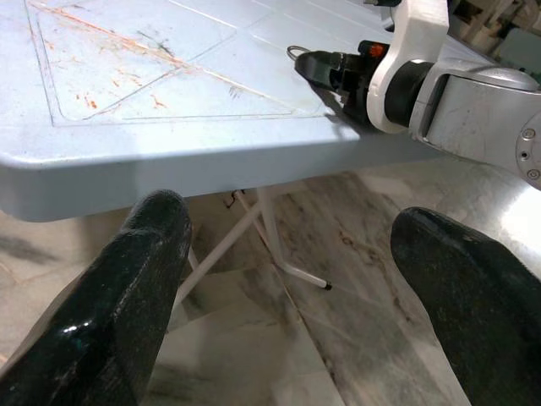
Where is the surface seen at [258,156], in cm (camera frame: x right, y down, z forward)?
(-1.0, -3.2, 24.3)

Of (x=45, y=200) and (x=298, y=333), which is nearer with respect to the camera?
(x=45, y=200)

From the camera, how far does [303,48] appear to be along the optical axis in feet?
1.247

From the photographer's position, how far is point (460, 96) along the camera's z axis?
21.7cm

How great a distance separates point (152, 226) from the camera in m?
0.077

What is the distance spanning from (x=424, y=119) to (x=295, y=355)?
788mm

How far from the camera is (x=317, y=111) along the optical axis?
0.960 feet

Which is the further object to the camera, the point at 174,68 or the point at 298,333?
the point at 298,333

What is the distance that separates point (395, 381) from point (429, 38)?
917mm

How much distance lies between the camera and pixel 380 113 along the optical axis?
0.266m

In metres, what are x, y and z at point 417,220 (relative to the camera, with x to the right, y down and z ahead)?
(0.039, 0.005, 0.092)

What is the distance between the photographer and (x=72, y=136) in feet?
0.621

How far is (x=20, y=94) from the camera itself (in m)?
0.198

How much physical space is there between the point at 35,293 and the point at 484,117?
94.6 centimetres

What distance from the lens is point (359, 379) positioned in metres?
0.890

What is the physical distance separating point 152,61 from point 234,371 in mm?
766

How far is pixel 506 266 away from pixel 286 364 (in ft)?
2.919

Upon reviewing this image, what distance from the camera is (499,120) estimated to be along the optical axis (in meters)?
0.203

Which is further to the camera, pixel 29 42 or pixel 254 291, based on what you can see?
pixel 254 291

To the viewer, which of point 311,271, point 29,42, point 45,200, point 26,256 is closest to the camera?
point 45,200

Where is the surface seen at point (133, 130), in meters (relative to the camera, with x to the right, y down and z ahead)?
(-0.084, -0.043, 0.208)

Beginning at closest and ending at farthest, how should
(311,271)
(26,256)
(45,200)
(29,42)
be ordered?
(45,200) → (29,42) → (26,256) → (311,271)

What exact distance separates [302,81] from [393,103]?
10.0cm
